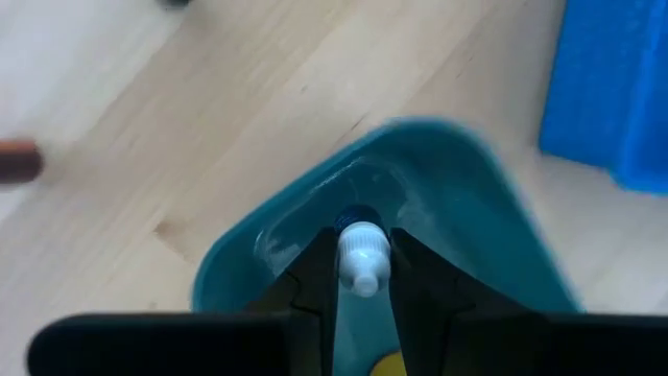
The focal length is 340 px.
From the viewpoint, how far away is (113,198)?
145 millimetres

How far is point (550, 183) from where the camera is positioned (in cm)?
17.4

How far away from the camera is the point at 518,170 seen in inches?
6.70

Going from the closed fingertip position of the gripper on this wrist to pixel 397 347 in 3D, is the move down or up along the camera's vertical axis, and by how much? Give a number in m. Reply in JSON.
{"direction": "down", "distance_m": 0.062}

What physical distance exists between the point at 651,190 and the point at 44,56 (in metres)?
0.232

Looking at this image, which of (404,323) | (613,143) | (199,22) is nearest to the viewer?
(404,323)

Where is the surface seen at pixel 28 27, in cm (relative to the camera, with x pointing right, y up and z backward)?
(-12.0, 6.3, -13.3)

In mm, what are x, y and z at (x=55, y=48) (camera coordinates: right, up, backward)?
(-111, 55, -135)

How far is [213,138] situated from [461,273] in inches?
4.59

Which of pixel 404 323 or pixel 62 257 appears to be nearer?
pixel 404 323

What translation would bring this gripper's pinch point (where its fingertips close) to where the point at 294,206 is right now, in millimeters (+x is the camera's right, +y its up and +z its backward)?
(-27, 10, -44)

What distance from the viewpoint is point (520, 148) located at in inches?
6.65

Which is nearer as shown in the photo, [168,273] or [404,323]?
[404,323]

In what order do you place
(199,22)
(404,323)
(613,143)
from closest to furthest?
(404,323)
(613,143)
(199,22)

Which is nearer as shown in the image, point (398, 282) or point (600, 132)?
point (398, 282)

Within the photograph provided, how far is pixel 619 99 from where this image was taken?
118 millimetres

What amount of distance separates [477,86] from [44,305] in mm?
220

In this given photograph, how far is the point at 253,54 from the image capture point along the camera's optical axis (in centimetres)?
14.6

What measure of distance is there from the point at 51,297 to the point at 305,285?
5.67 inches

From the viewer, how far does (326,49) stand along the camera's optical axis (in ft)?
0.492

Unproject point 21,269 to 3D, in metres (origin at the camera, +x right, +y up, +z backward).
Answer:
(-0.133, -0.036, -0.144)

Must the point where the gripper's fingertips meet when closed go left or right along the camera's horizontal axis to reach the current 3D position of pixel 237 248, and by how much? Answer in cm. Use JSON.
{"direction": "left", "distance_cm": 5.1}

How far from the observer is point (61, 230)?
0.472 feet

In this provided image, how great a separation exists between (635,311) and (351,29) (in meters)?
0.220

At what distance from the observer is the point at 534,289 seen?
0.122 m

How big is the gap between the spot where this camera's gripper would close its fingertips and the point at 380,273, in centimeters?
2.1

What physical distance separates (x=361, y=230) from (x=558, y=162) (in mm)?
134
